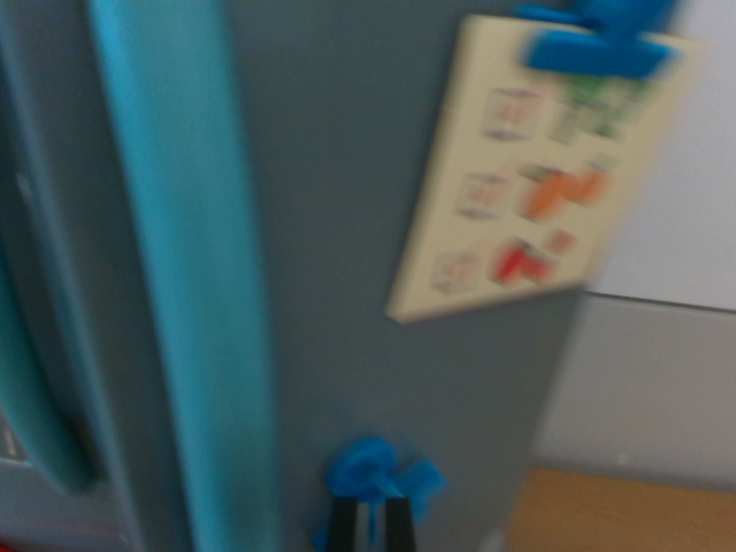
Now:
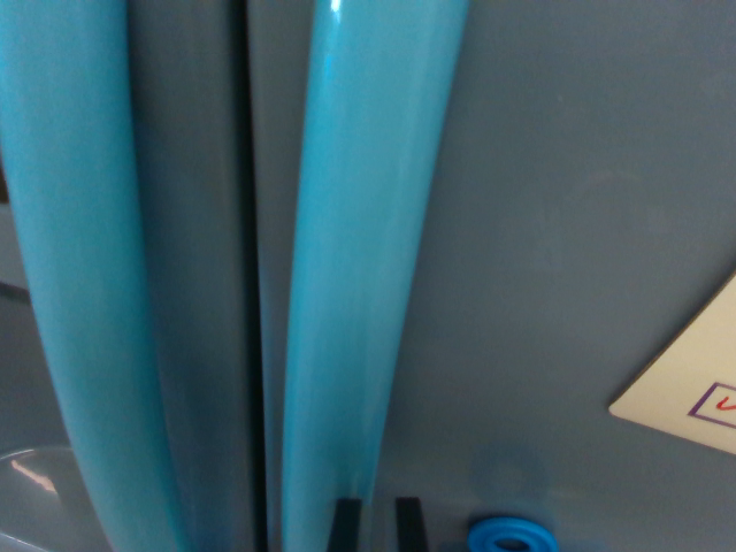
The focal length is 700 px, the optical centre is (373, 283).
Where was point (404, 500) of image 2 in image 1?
on the gripper
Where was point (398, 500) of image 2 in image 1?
on the gripper
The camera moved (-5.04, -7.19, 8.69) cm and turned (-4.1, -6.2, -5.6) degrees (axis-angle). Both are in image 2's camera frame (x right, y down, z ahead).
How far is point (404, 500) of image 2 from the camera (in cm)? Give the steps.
Same point in image 1: it moves with the camera, so can't triangulate
Estimated depth ~ 14.5 cm
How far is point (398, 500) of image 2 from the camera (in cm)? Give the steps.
Same point in image 1: it moves with the camera, so can't triangulate
Estimated depth ~ 14.7 cm
